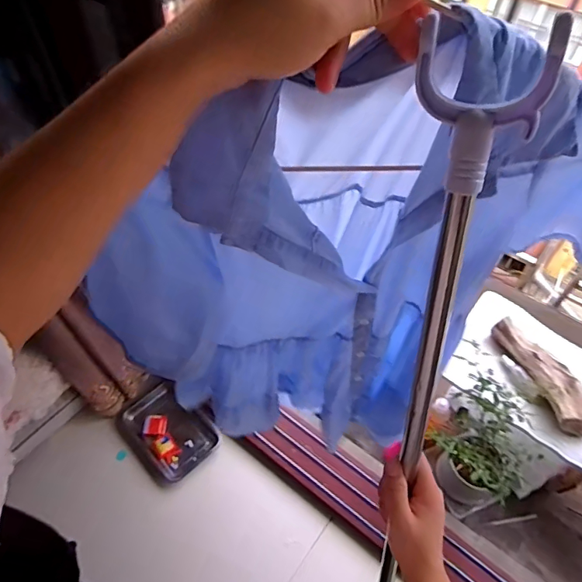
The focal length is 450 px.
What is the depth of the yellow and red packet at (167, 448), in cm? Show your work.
Edge pixels: (167, 434), (167, 463)
True span ≈ 9.0 cm
Span in pixels = 463 - 434 = 29 px
Depth = focal length · true span / span in pixels = 450 · 9.0 / 29 = 139.7 cm
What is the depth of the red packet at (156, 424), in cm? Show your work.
Edge pixels: (143, 425), (167, 425)
True span ≈ 7.7 cm
Span in pixels = 167 - 143 = 24 px
Depth = focal length · true span / span in pixels = 450 · 7.7 / 24 = 144.4 cm
